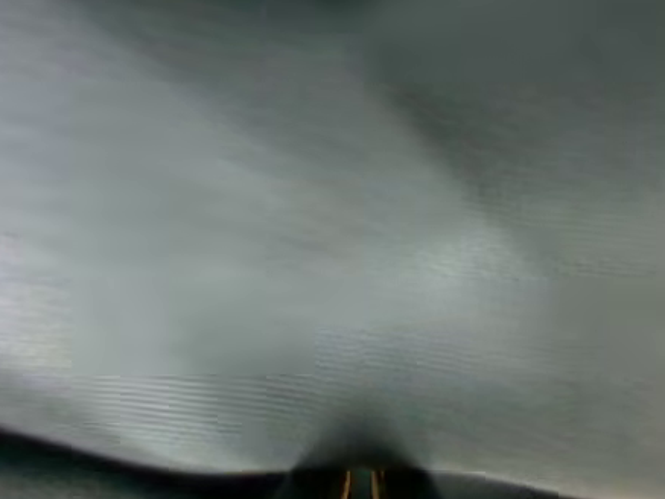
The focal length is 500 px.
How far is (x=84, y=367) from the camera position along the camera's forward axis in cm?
8.5

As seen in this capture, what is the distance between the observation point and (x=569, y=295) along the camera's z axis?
71mm

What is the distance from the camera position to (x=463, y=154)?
0.06 metres

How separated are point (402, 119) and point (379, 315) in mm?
30

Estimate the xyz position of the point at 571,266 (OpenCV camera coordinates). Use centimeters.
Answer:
(3.4, 0.2, 6.8)

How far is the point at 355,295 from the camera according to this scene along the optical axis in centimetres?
7.5

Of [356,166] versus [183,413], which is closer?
[356,166]

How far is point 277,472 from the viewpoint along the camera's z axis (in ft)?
0.30

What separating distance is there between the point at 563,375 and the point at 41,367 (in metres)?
0.09

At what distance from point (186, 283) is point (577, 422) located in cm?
6.8

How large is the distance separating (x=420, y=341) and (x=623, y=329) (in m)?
0.03

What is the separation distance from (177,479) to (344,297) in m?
0.05

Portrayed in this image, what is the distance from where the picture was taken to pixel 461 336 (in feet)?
0.25

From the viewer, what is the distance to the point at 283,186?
0.07 meters

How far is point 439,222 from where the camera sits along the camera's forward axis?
6.7 centimetres

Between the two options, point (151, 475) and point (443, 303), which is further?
point (151, 475)

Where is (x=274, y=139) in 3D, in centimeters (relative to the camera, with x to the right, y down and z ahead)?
(-0.7, -1.4, 6.3)

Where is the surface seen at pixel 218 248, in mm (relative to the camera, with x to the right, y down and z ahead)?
(-16, 0, 72)

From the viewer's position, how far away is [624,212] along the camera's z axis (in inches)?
2.49

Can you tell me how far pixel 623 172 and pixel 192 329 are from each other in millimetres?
66
